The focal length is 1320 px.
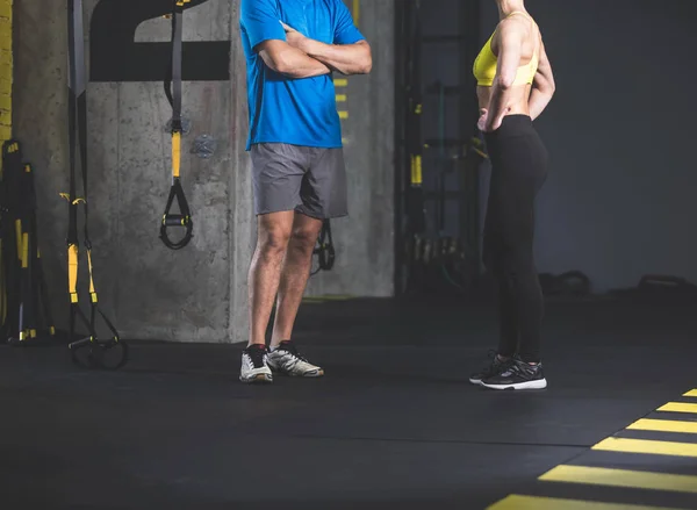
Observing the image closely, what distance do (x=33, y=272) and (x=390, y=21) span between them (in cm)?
493

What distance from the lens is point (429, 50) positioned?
12.3 meters

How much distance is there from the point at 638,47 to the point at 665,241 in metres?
1.78

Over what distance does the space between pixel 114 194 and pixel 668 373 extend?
295 centimetres

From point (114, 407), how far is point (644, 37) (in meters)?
8.62

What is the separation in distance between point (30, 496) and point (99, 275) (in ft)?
12.3

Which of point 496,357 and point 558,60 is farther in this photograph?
point 558,60

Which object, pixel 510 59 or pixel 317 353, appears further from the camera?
pixel 317 353

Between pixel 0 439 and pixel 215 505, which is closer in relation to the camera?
pixel 215 505

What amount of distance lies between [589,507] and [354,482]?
595mm

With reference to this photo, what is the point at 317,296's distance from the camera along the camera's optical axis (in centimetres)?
1070

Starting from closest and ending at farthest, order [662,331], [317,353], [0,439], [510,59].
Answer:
[0,439], [510,59], [317,353], [662,331]

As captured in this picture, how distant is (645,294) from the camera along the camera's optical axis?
1101 cm

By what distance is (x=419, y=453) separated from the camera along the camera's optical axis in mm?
3631

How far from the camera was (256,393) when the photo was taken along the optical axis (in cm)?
487

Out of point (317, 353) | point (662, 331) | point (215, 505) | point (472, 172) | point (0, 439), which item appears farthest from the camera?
point (472, 172)

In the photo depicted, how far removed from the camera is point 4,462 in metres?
3.52

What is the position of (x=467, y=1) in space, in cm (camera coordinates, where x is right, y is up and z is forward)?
(108, 229, 1198)

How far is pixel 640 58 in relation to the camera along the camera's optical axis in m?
12.0

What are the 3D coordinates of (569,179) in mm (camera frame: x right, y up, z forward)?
(2013, 687, 12039)

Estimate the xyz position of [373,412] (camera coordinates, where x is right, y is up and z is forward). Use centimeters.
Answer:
(8, -52, 438)

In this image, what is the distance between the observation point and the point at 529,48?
4.96m

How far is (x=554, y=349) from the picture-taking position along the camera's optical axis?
648 cm
